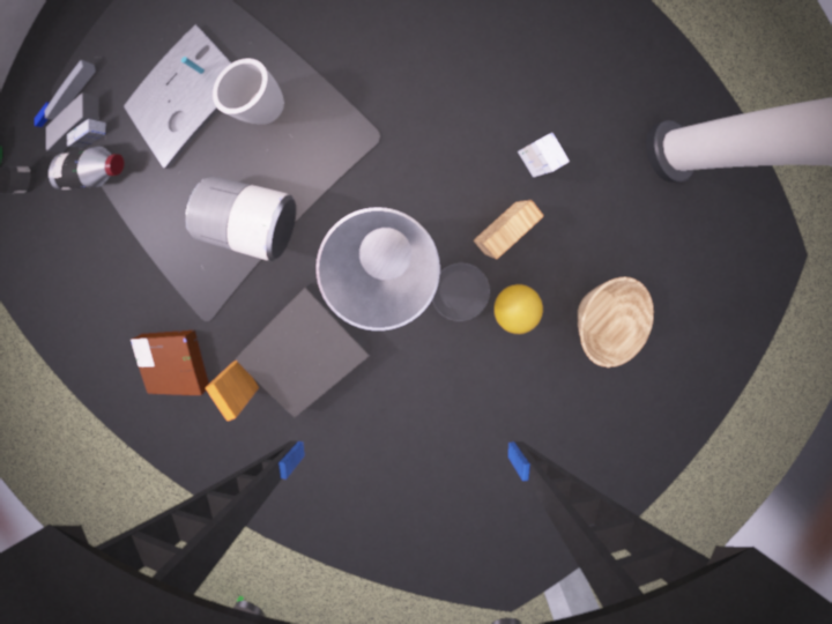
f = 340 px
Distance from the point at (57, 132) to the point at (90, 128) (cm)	9.9
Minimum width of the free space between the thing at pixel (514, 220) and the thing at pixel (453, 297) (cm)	1.9
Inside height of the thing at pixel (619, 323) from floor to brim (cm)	5.1
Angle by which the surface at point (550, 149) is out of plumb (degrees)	89
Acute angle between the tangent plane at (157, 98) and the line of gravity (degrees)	90
